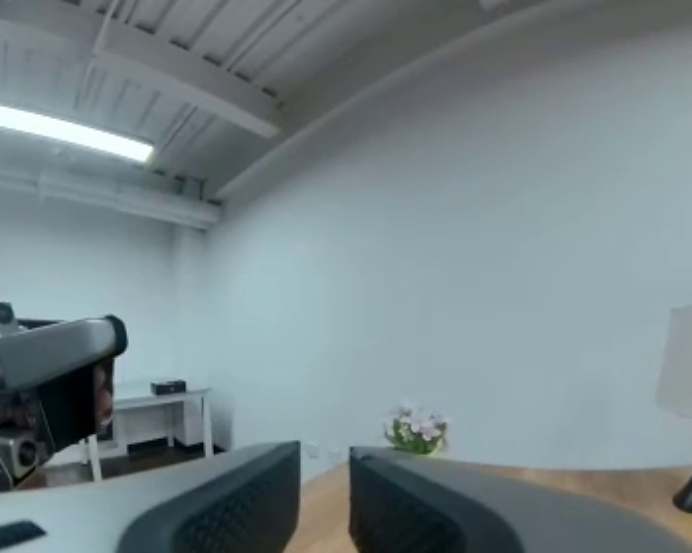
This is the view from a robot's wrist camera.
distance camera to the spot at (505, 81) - 107 cm
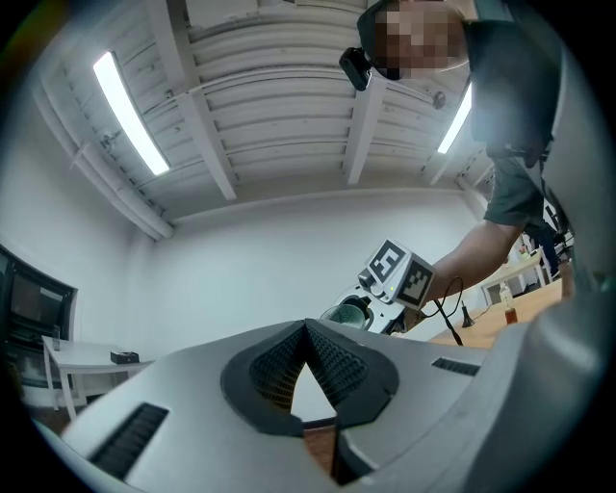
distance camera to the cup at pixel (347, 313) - 27 cm
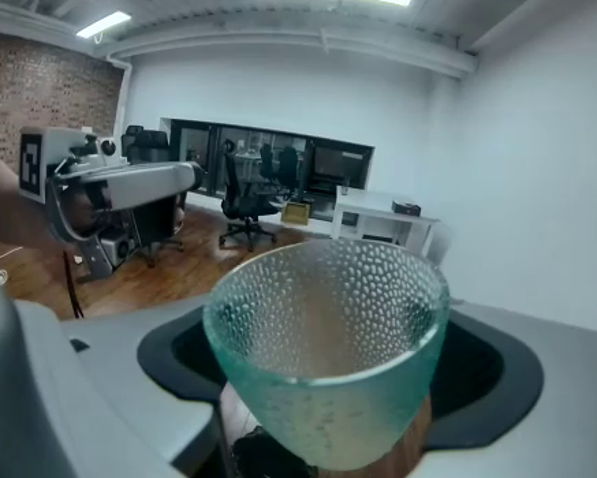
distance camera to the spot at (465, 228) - 144 cm
